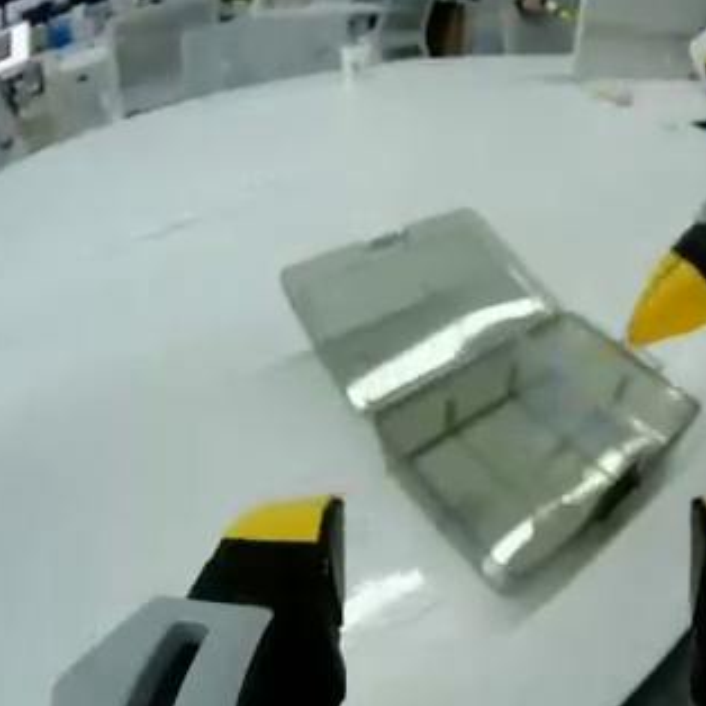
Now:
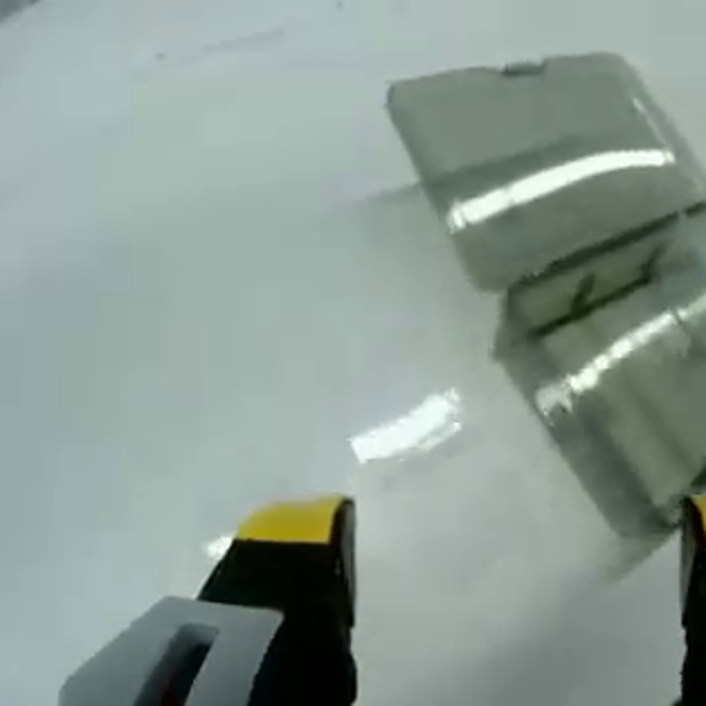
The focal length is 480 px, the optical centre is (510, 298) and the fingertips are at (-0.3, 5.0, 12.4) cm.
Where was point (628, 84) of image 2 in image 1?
[481, 232]
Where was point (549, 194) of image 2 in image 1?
[416, 337]
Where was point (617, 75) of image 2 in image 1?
[470, 227]
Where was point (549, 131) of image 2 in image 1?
[414, 286]
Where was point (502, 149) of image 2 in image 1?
[374, 310]
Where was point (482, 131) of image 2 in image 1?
[356, 297]
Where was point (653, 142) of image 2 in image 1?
[505, 277]
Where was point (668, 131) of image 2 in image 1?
[518, 266]
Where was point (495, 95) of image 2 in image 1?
[366, 266]
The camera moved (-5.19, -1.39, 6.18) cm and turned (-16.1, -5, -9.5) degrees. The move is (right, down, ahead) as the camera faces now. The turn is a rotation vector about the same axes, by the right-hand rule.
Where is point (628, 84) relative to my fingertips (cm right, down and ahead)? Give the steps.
Same point in image 1: (481, 232)
Lens distortion: too large to triangulate
Depth ≈ 28.5 cm
Right of the camera ≈ 7.7 cm
Down from the camera ≈ -14.0 cm
Offset = (right, down, depth) − fingertips = (7.7, -14.0, 28.5) − (-0.3, 5.0, 12.4) = (8.0, -19.0, 16.1) cm
Is that point where the fingertips would close? no
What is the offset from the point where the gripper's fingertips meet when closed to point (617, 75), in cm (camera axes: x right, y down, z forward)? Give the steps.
Same point in image 1: (470, 227)
Lens distortion: too large to triangulate
Depth ≈ 28.4 cm
Right of the camera ≈ 7.0 cm
Down from the camera ≈ -14.6 cm
Offset = (right, down, depth) − fingertips = (7.0, -14.6, 28.4) − (-0.3, 5.0, 12.4) = (7.3, -19.6, 16.0) cm
Is that point where the fingertips would close? no
